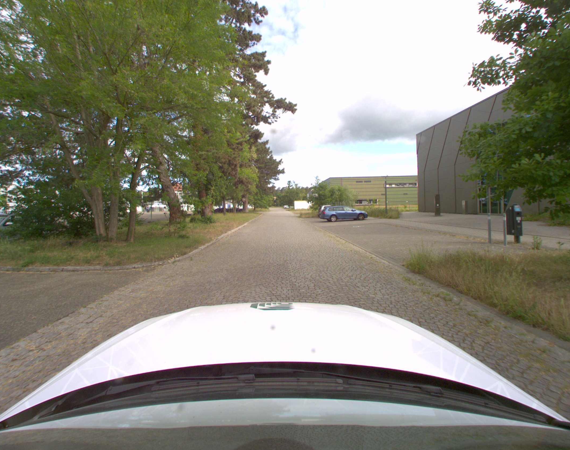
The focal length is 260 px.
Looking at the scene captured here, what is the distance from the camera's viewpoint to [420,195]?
33977mm

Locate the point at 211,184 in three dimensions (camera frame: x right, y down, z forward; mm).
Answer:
(-5505, -2986, 18793)

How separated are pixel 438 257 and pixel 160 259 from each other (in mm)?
7305

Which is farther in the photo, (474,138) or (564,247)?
(564,247)

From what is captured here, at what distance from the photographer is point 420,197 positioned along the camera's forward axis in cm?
3399

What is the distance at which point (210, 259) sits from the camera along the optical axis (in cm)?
794

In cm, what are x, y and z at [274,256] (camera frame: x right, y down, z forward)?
(-35, 93, 814)

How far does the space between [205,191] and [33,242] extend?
36.3ft

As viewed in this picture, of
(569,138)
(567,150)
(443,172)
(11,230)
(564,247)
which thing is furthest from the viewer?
(443,172)

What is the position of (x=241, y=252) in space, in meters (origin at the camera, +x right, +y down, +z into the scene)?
(-1.51, 0.91, 8.79)

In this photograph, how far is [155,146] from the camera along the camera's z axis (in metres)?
7.02

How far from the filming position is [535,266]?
242 inches

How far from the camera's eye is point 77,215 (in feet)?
34.5

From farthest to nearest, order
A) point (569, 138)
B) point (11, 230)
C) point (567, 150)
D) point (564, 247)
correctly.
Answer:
point (11, 230) > point (564, 247) > point (569, 138) > point (567, 150)

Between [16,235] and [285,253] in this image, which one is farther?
[16,235]

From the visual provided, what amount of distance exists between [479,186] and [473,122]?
1.47m

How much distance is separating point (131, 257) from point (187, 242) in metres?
2.66

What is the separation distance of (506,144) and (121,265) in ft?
29.7

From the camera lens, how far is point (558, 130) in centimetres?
487

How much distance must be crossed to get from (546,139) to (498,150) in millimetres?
647

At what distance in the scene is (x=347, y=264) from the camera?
709 cm

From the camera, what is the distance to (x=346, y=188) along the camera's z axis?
73937mm

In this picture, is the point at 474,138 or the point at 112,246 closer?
the point at 474,138
